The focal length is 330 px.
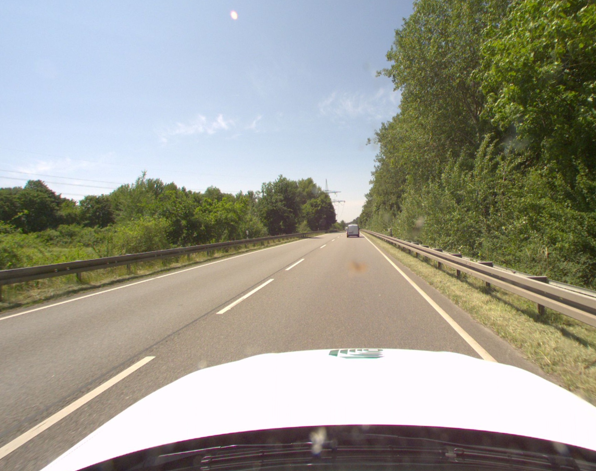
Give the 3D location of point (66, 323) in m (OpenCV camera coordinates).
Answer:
(-3.60, 1.38, 6.06)

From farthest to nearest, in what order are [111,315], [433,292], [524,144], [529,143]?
[529,143], [524,144], [433,292], [111,315]

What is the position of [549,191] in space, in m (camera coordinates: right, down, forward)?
(7.65, -1.31, 8.93)

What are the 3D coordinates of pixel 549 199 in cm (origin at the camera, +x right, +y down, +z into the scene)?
(768, -108, 899)

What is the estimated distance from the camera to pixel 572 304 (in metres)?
3.28

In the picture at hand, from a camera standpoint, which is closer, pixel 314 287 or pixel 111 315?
pixel 111 315

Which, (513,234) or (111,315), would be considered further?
(513,234)

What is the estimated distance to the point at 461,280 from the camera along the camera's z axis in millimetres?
7672

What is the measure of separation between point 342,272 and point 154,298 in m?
5.38

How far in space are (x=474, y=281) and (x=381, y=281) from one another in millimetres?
2412

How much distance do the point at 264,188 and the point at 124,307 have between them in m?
43.6

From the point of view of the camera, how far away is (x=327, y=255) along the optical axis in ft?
57.0

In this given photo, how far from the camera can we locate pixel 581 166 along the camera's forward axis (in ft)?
25.5

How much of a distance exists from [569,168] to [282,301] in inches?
350

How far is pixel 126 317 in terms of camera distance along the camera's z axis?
6.34m

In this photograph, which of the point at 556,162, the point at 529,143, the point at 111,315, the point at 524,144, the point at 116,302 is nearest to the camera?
the point at 111,315

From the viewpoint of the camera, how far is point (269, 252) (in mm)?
20129

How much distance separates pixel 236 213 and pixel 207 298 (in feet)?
71.0

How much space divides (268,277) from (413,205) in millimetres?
21564

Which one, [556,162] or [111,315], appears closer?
[111,315]

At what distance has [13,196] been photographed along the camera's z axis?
88151 millimetres

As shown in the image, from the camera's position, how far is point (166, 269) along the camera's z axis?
13.2 meters

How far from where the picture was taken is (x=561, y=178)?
10.2m
